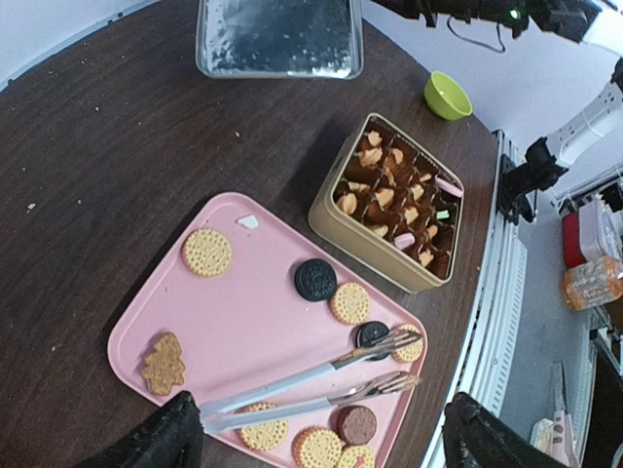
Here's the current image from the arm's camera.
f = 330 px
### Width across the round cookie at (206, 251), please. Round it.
0.05 m.

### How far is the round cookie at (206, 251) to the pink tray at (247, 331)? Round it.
0.09 m.

